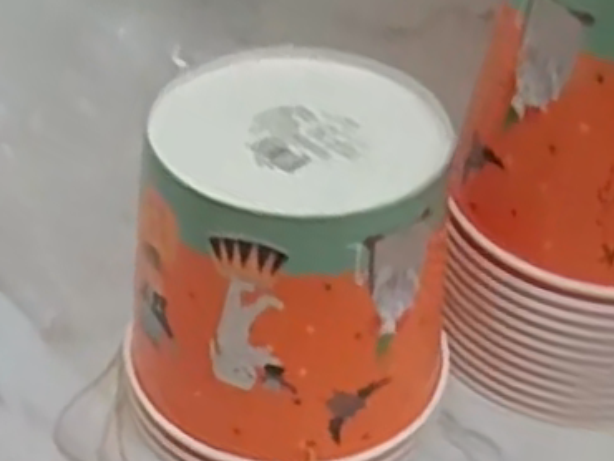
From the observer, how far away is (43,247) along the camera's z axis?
0.56 meters

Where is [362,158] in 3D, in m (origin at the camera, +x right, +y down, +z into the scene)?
(0.023, -0.030, 0.448)

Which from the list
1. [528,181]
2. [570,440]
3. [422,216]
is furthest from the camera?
[570,440]

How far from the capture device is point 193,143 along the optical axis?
0.45 meters

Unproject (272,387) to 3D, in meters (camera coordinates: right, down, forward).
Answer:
(-0.015, 0.068, 0.449)

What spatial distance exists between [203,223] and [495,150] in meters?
0.15

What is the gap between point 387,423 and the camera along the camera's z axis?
482 mm

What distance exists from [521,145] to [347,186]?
0.09m

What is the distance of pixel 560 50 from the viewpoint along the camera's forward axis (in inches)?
17.61

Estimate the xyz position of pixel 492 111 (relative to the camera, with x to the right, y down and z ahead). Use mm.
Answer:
(85, -54, 493)

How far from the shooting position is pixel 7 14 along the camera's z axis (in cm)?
68.5

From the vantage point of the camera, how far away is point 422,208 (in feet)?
1.41

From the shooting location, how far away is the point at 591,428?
533mm

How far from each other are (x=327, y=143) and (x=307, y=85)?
1.75 inches

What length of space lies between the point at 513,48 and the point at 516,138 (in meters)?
0.04

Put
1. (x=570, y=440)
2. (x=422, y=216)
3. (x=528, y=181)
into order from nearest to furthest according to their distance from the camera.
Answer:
(x=422, y=216)
(x=528, y=181)
(x=570, y=440)

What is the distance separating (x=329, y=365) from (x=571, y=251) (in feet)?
0.41

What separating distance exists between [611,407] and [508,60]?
0.609 ft

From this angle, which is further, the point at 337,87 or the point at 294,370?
the point at 337,87

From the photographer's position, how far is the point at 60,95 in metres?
0.55

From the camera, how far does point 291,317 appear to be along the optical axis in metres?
0.43

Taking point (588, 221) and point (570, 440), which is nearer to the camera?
point (588, 221)

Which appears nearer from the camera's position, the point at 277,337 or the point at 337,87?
the point at 277,337
